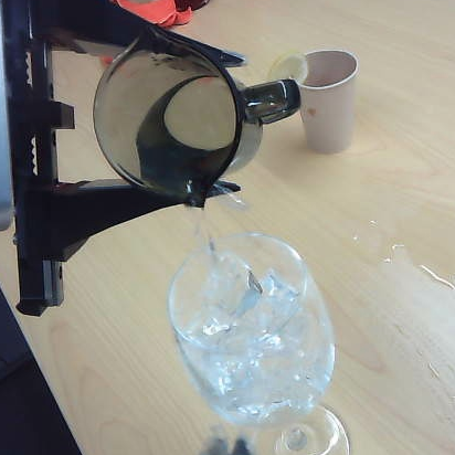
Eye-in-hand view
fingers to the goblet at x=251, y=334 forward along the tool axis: 4.9in
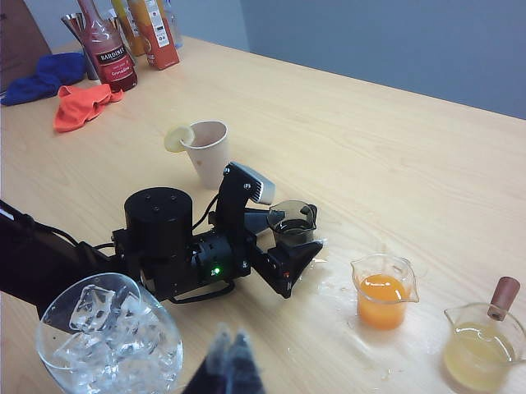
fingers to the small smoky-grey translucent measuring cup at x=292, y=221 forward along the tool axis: 12.6in
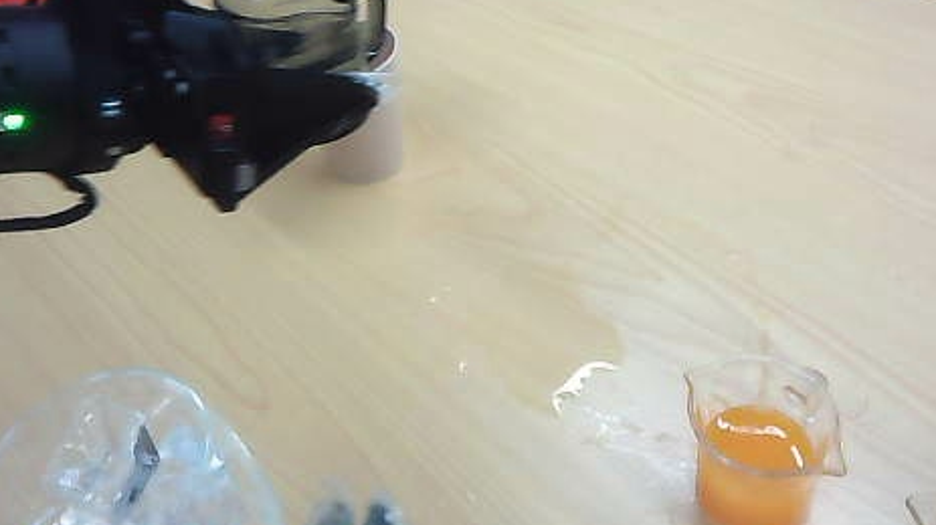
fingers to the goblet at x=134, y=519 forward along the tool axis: 4.3in
